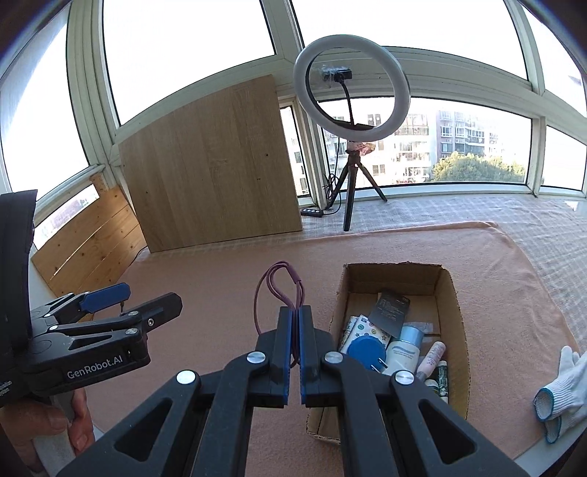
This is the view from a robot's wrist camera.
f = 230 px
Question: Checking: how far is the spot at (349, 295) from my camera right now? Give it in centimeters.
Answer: 37.3

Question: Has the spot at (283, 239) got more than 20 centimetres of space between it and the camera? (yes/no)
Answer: yes

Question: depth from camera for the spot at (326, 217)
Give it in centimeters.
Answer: 61.7

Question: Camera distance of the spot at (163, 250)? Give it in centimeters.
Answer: 68.6

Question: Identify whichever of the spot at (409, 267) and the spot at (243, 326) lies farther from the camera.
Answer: spot at (243, 326)

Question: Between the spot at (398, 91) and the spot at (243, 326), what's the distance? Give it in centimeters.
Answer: 50.8

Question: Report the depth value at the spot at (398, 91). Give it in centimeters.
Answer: 29.6

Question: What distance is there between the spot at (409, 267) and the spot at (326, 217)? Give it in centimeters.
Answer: 33.3

